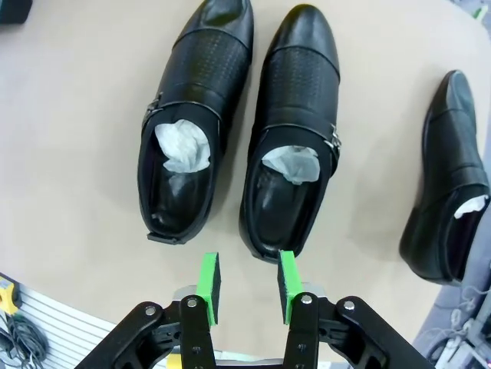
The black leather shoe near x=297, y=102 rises 96 mm from the table.
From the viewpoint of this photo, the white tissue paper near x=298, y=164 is 261 mm away.
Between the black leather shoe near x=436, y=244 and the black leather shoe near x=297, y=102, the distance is 218 mm.
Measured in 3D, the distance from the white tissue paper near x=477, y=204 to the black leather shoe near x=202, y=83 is 323 mm.
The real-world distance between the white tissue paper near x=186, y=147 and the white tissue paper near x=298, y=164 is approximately 105 mm.
